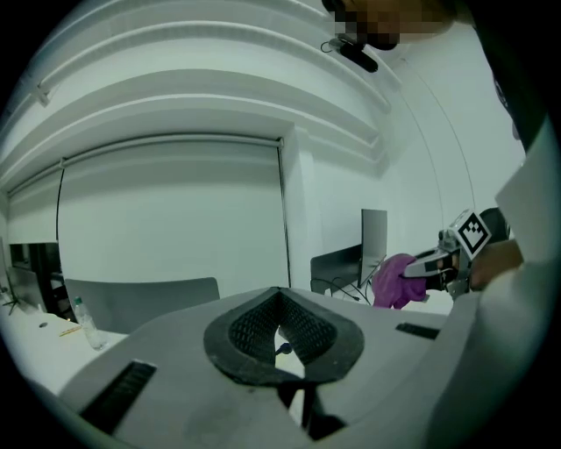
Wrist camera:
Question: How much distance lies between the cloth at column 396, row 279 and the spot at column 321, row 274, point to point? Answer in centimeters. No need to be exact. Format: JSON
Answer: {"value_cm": 46}

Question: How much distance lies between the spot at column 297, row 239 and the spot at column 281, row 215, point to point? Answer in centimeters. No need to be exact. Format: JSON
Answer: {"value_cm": 20}

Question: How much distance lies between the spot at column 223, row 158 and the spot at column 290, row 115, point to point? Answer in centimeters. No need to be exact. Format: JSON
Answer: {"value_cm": 50}

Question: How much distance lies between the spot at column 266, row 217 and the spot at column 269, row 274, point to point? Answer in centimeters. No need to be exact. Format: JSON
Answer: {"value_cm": 37}

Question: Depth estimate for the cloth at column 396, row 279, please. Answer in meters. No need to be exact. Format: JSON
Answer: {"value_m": 0.19}

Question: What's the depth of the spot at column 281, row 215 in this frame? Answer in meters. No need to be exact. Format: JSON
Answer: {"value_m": 0.86}

